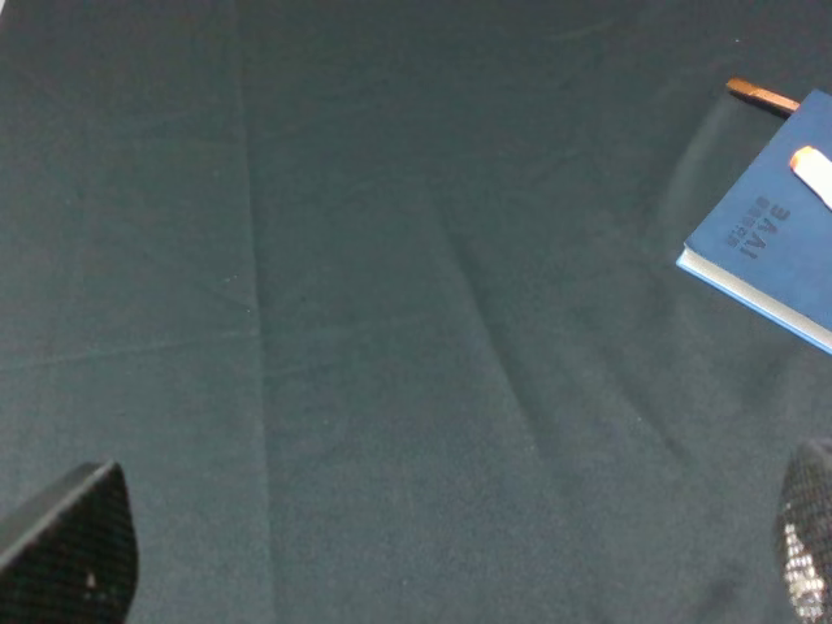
The notebook seen at (780, 248) — how far ahead of the fingertips along the approach axis?
(A) 96.8cm
(B) 16.9cm
(C) 30.2cm
(D) 54.1cm
Answer: (C)
In which direction and by how much should the end effector translate sideways to align with the notebook seen at (780, 248)?
(A) 19.0cm to the left
(B) 19.0cm to the right
Answer: (B)
